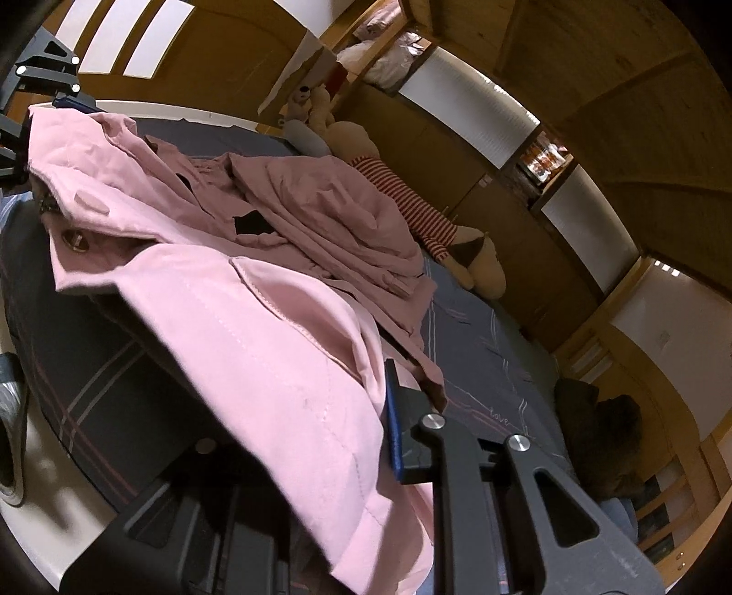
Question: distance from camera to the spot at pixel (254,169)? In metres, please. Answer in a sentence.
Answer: The spot at pixel (254,169) appears at a camera distance of 0.413 metres.

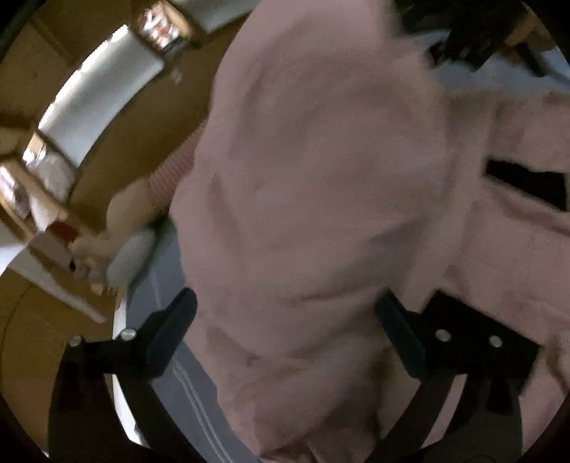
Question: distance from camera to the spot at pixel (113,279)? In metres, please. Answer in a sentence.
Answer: The spot at pixel (113,279) appears at a camera distance of 0.574 metres.

